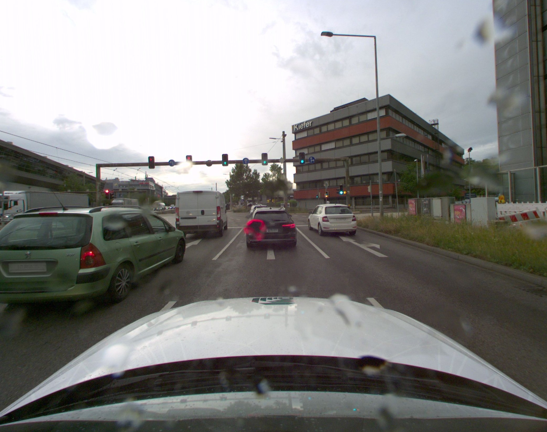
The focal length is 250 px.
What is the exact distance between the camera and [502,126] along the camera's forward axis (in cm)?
2007

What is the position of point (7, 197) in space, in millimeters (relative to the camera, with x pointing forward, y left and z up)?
(21910, 23456, 1639)

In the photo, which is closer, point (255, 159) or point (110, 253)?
point (110, 253)

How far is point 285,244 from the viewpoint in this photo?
27.1ft

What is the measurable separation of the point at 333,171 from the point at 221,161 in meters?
36.2

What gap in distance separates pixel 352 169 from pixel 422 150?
66.0 feet

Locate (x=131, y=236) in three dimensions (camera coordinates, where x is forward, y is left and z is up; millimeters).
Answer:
(4433, 2503, -352)

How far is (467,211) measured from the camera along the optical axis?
35.6 feet

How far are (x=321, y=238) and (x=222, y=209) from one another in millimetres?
4737

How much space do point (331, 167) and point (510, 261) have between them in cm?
4986

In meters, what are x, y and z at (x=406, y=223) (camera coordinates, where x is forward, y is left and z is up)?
(11.04, -5.67, -0.30)

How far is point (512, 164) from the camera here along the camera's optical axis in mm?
19578

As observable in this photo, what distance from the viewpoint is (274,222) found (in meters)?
8.24

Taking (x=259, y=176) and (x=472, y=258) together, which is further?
(x=259, y=176)

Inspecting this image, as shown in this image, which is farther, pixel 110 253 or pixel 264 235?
pixel 264 235

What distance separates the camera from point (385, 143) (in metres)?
45.6

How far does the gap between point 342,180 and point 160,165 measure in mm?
39380

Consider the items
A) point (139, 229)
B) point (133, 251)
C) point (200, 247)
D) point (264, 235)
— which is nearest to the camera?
point (133, 251)

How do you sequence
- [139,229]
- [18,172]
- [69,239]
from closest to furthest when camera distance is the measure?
1. [69,239]
2. [139,229]
3. [18,172]

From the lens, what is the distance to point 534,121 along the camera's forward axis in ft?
58.9

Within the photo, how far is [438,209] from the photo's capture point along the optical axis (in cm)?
1254

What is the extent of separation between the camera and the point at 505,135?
65.2 feet

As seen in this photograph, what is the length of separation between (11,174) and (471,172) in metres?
93.0
